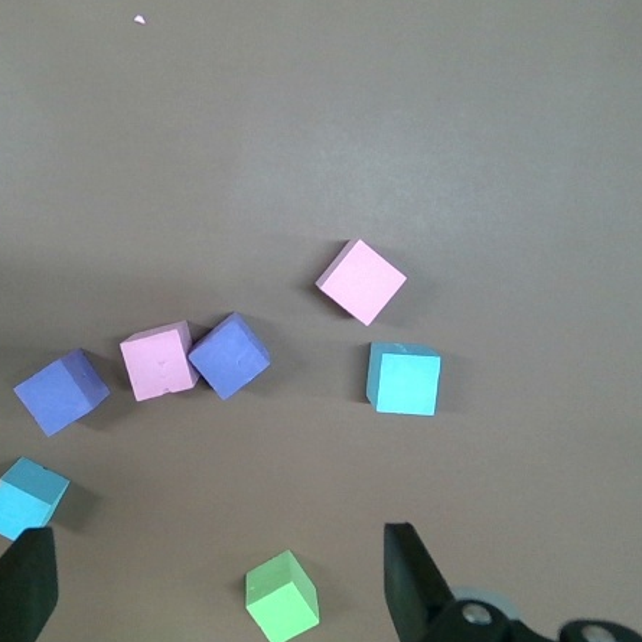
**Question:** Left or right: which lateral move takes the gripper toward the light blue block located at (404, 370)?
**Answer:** right

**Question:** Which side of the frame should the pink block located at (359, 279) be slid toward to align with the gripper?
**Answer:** left

